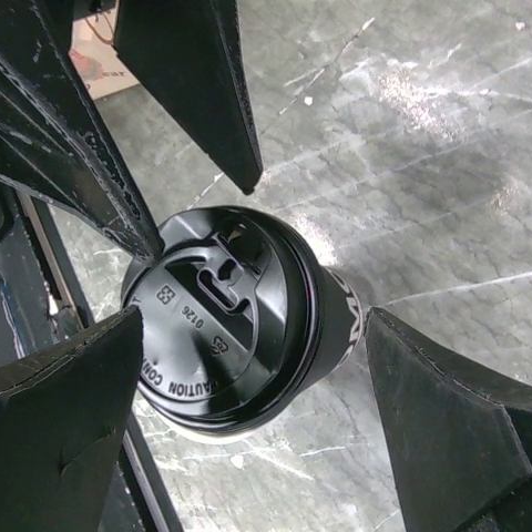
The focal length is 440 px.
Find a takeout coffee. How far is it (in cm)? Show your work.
Position in the image: (228, 321)
Edges: (142, 393), (305, 243)
Apparent size = √((305 − 142)² + (393 − 243)²) = 222 px
True size ≈ 8.5 cm
Depth = focal length × true size / apparent size = 440 × 8.5 / 222 = 16.8 cm
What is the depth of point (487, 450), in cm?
6.6
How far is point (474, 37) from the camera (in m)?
0.234
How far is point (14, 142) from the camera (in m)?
0.130
